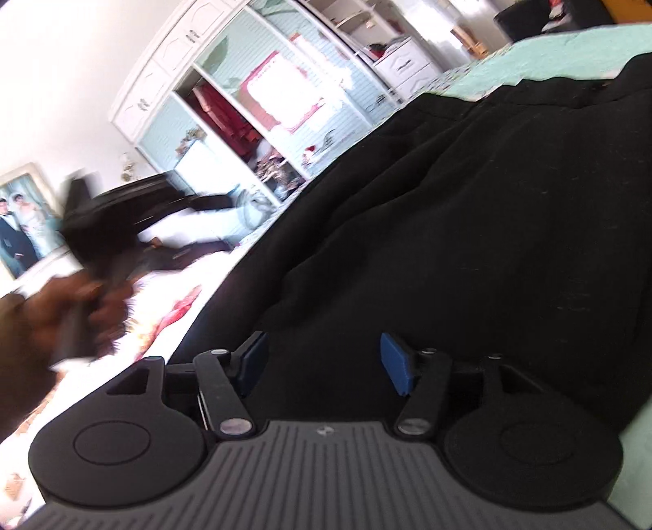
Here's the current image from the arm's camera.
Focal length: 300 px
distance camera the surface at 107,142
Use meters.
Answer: 2.168 meters
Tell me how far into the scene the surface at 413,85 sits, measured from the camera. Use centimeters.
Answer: 181.8 centimeters
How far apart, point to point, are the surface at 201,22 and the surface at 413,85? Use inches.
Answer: 69.8 inches
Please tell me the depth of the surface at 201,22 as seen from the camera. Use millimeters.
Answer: 1691 millimeters
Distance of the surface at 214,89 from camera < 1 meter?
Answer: no
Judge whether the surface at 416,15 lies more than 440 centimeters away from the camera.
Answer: no
